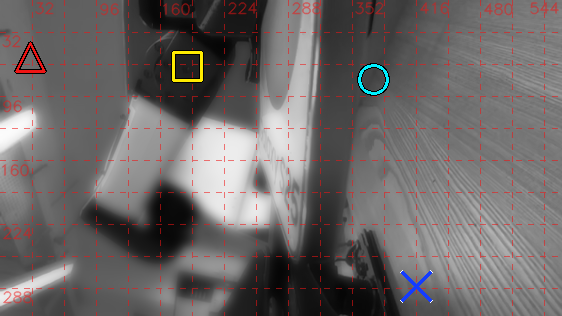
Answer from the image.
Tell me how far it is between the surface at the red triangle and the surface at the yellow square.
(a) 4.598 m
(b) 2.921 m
b
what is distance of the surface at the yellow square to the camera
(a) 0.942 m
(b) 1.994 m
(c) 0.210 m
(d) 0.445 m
c
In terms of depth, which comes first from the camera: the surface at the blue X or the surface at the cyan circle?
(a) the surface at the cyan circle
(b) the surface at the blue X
b
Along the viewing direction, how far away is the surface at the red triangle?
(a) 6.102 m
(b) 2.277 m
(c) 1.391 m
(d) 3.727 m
b
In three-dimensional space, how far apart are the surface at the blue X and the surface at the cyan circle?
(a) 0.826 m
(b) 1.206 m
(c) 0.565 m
c
